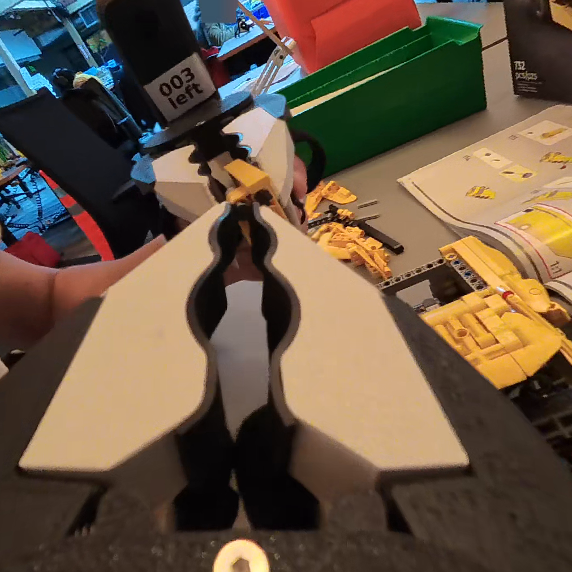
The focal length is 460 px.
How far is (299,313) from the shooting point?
0.092m

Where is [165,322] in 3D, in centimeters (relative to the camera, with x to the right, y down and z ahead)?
(-2.4, 0.7, 8.8)

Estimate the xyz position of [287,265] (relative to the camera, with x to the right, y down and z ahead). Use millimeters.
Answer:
(-1, -5, 106)

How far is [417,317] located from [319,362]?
24 millimetres

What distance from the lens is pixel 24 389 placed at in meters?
0.073

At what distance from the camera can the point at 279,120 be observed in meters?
0.210

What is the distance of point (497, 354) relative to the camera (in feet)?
0.738

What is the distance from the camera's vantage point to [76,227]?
12.898 feet

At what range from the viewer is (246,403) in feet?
1.186

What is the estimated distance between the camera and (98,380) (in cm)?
7.6

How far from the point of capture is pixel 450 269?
0.333 m

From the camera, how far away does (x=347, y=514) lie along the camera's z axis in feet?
0.199

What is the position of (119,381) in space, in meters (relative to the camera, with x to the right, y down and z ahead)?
(-0.029, 0.016, 0.076)
